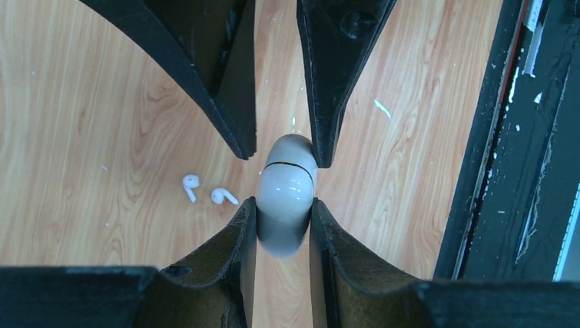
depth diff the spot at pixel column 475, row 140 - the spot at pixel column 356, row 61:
31.6 cm
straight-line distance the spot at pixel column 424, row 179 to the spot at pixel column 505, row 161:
10.6 cm
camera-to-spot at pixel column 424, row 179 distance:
40.2 cm
